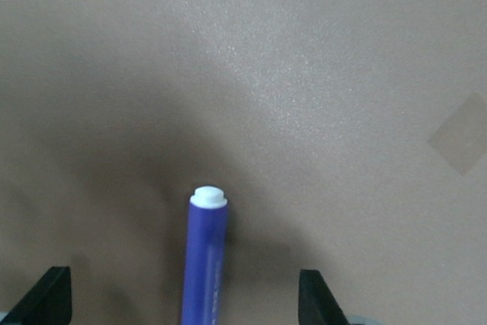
Q: Specify the displacement of the fingertips to the pen, resolved along the gripper's left-right, up-down and forward-back axes.
A: 0.7 cm to the right / 0.0 cm down / 0.4 cm back
